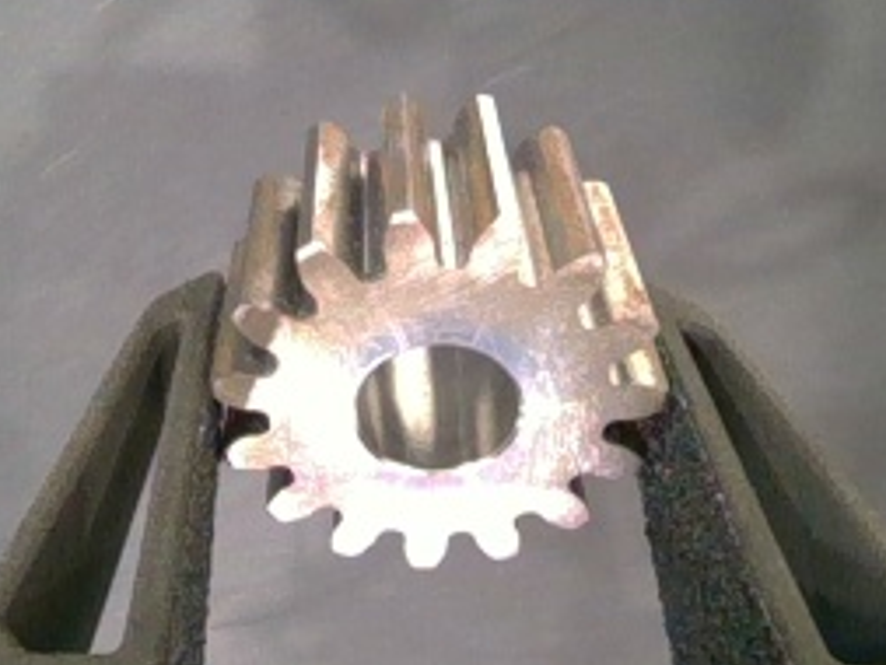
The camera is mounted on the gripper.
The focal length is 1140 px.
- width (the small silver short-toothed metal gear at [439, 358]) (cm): 3.9
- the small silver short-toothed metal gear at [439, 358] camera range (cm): 10.7
